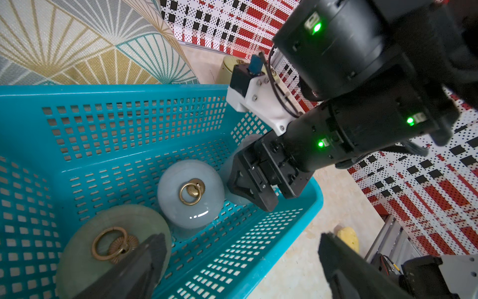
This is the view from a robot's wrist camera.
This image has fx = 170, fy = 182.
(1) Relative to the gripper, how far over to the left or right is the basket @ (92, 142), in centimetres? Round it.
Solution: Left 20 centimetres.
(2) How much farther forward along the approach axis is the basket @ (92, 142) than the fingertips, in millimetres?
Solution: 141 millimetres.
